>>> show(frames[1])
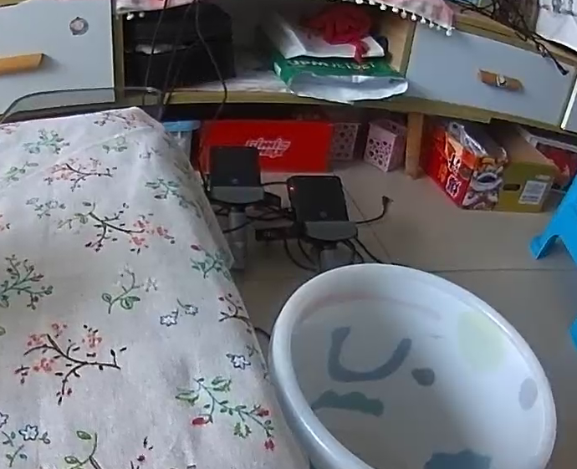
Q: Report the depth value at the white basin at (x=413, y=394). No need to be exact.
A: roughly 40 centimetres
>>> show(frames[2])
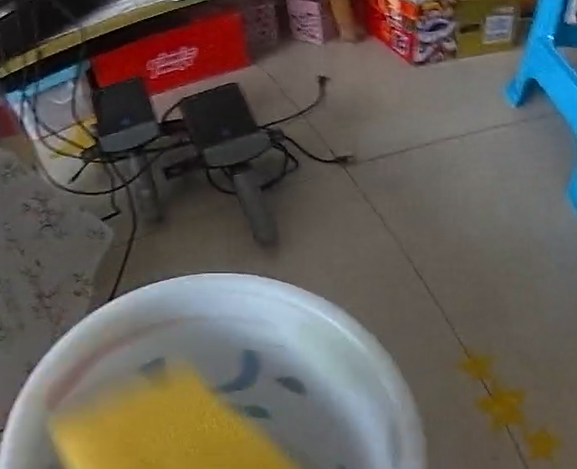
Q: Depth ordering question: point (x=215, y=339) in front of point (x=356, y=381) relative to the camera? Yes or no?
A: no
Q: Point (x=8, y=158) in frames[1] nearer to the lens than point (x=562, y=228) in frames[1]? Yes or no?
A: yes
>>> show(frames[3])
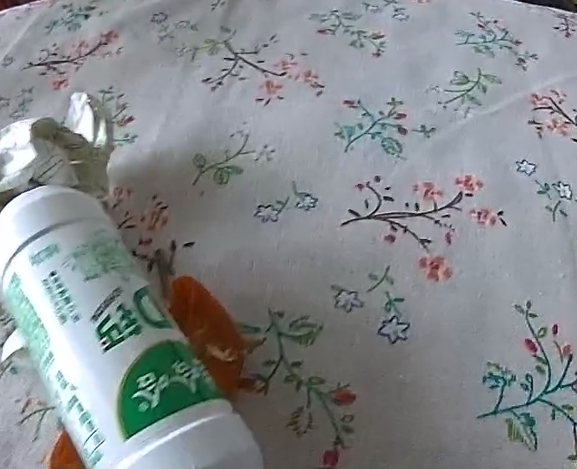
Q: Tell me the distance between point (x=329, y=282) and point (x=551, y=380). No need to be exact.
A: roughly 8 centimetres
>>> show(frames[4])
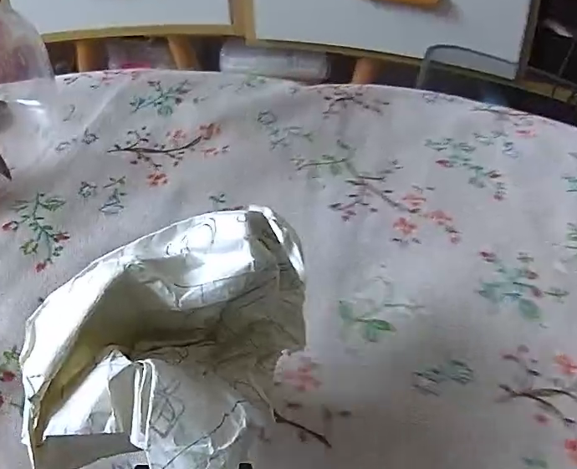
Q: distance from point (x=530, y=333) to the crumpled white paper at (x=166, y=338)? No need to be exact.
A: roughly 14 centimetres
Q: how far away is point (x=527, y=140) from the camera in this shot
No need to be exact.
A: roughly 29 centimetres
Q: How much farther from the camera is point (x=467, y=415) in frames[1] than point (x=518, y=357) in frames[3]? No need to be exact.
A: 21 centimetres
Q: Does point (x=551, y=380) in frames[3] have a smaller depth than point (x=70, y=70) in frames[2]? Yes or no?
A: yes
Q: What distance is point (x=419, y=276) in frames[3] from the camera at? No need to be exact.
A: roughly 17 centimetres
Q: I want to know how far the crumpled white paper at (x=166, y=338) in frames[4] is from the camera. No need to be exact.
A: roughly 11 centimetres
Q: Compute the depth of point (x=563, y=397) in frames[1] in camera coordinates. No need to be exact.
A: roughly 72 centimetres
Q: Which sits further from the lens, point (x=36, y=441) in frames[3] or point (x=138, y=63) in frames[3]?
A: point (x=138, y=63) in frames[3]
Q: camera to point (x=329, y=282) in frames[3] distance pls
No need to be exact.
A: roughly 17 centimetres
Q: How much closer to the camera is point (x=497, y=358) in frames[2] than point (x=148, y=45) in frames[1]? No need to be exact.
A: 29 centimetres
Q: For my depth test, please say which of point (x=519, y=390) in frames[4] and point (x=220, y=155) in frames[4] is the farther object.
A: point (x=220, y=155) in frames[4]
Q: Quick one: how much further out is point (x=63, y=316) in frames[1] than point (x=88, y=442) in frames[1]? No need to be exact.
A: roughly 6 centimetres
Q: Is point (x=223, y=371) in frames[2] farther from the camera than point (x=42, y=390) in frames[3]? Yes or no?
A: yes
